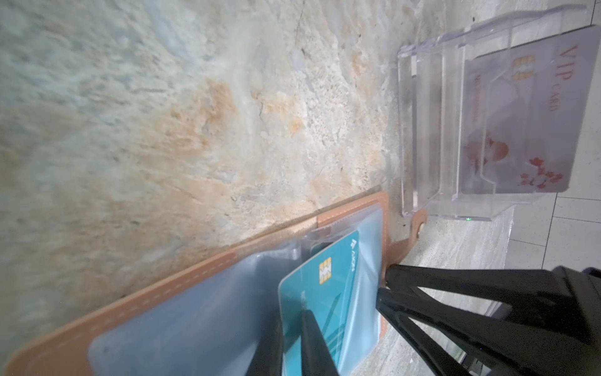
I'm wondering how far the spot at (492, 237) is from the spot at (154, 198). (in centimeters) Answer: About 47.0cm.
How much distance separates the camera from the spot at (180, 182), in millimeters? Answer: I'd say 67mm.
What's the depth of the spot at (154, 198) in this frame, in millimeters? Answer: The spot at (154, 198) sits about 63mm away.
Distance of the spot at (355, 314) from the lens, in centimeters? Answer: Somewhere near 13.0cm.
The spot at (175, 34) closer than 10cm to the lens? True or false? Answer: true
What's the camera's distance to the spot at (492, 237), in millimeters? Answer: Roughly 344mm.
